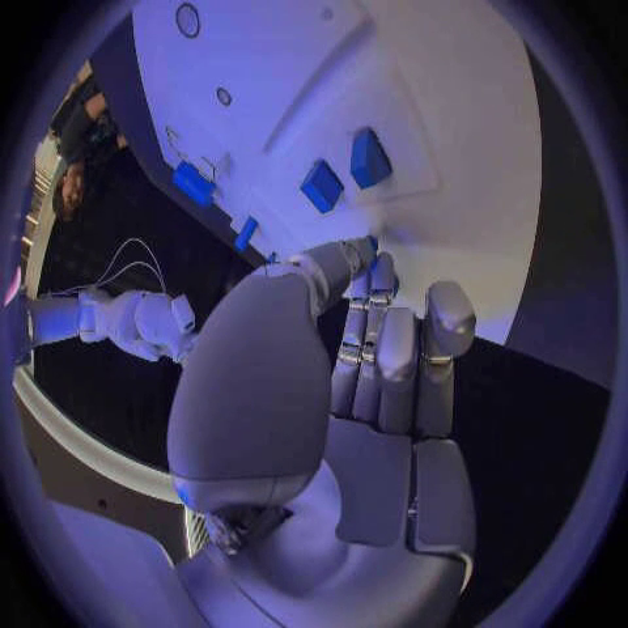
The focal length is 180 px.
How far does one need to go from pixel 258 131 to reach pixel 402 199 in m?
0.105

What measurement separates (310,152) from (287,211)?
0.086 m

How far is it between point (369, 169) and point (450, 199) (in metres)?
0.048

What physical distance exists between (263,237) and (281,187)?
139 mm

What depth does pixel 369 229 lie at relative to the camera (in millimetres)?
134

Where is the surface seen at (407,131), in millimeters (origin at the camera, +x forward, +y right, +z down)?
(56, 41, -65)

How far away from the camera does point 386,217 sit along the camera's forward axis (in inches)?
4.41

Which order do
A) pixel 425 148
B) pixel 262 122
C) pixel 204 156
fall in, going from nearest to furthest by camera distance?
pixel 425 148, pixel 262 122, pixel 204 156

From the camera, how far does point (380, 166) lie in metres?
0.072

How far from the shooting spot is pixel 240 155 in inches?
5.13

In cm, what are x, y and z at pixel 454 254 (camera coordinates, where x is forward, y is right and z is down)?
(9.9, 9.8, -3.3)

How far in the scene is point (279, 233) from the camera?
0.771ft

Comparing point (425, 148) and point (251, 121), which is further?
point (251, 121)

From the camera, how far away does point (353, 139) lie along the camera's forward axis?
7.3cm

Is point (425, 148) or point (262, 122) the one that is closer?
point (425, 148)

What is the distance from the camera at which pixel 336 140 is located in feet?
0.262

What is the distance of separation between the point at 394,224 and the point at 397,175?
0.124 feet

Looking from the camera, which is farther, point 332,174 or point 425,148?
point 332,174

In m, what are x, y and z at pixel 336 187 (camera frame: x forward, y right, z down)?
(0.104, 0.014, -0.065)

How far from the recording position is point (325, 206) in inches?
4.19

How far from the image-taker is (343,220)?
0.463ft

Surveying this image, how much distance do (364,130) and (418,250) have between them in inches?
3.31

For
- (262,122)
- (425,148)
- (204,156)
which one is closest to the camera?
(425,148)
